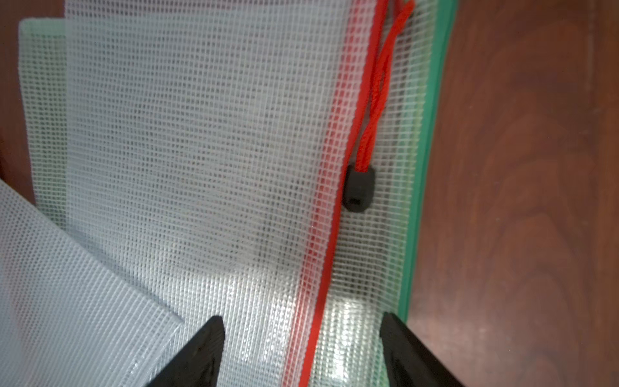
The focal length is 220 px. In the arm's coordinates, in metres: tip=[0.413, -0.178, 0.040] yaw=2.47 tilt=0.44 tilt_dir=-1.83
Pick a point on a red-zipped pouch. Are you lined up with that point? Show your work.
Red-zipped pouch: pixel (201, 134)
Spot straight below the gripper: (313, 294)
Error right in the image ≈ -0.063 m
Error up in the image ≈ 0.080 m
Image right, in the arm's axes = (cos(yaw), sin(yaw)) = (cos(2.47), sin(2.47)) = (-0.783, 0.622)
Image up, in the arm's axes = (-sin(yaw), cos(yaw)) = (-0.622, -0.783)
Move = error right * image right + error up * image up = -0.063 * (-0.783, 0.622) + 0.080 * (-0.622, -0.783) = (0.000, -0.102) m
Target = tip + move = (0.413, -0.178) + (0.000, -0.102) = (0.413, -0.280) m
Length of the move = sqrt(0.000^2 + (-0.102)^2) = 0.102 m
Lined up (within 0.02 m)? 0.102 >= 0.02, so no
